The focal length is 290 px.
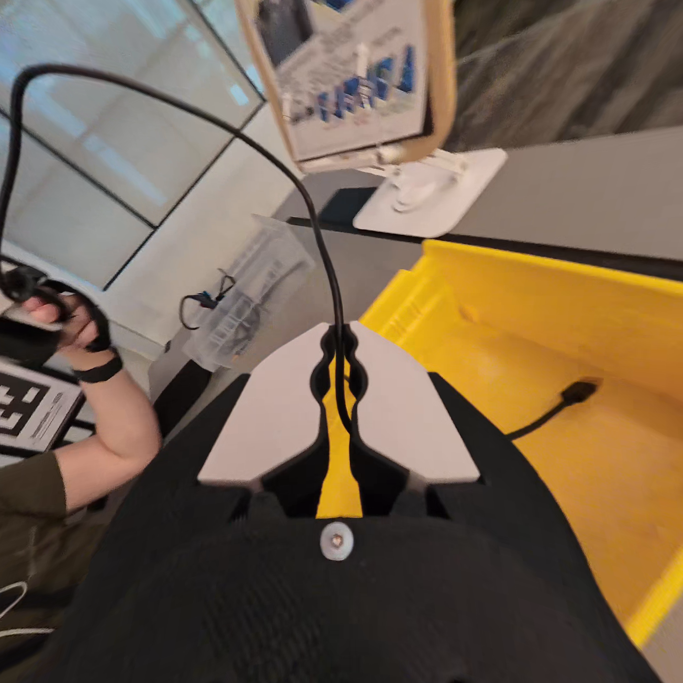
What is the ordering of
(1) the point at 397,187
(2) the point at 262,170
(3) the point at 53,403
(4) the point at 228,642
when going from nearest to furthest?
(4) the point at 228,642 → (1) the point at 397,187 → (3) the point at 53,403 → (2) the point at 262,170

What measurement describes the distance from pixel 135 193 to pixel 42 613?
2.91 m

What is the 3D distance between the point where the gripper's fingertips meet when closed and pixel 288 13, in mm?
407

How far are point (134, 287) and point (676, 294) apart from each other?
3.19 meters

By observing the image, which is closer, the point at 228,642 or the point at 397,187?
the point at 228,642

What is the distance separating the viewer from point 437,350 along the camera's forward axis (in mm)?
312

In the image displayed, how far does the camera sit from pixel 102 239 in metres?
2.39

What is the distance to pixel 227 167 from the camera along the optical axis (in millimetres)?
2635

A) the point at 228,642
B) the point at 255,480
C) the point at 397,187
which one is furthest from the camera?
the point at 397,187

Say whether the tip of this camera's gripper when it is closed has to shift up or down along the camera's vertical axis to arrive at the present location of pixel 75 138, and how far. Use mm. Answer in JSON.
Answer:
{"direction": "up", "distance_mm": 1497}

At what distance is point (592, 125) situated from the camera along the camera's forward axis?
125.4 cm

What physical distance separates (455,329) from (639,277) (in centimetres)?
16.7

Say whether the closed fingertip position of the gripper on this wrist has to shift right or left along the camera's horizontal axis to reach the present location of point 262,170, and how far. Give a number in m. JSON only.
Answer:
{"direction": "left", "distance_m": 0.768}

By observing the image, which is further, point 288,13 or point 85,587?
point 288,13

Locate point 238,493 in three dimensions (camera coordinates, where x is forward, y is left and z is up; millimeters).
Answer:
(62, 22, -33)

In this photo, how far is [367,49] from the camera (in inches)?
10.68

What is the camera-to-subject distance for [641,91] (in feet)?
3.92

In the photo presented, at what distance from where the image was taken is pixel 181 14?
218.8cm

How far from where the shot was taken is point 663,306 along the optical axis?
5.75 inches

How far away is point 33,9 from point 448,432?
3.43m

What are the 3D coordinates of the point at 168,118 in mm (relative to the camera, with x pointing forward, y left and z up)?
(2352, 1423, 1829)

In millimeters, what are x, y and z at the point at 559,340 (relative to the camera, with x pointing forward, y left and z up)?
(229, -174, 0)

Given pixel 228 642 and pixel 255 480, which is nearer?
pixel 228 642

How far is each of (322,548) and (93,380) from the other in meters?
0.55

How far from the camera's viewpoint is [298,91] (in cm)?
38.4

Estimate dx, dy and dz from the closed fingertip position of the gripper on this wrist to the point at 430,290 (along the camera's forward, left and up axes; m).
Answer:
(0.134, -0.088, 0.043)

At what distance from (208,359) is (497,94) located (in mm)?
2416
